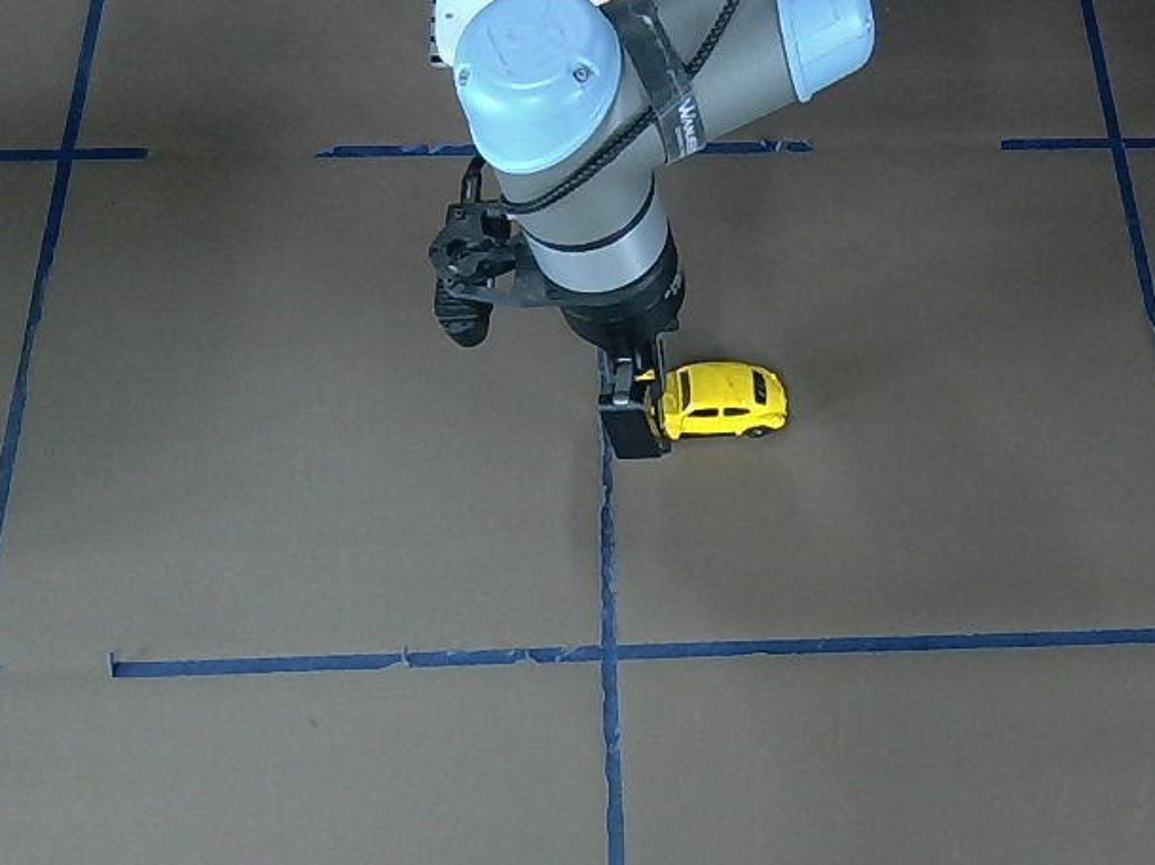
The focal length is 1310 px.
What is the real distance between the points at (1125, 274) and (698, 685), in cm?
45.0
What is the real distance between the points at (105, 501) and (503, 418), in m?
0.265
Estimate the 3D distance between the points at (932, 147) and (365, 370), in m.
0.460
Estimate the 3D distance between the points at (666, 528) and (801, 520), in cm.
9.0
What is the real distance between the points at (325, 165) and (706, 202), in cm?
28.5
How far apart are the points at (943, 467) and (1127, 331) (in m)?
0.184
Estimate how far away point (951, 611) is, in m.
0.852
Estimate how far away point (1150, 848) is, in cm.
79.9
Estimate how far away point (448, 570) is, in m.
0.850
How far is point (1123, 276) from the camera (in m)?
0.971
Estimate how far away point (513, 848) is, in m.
0.781
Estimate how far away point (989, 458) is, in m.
0.904
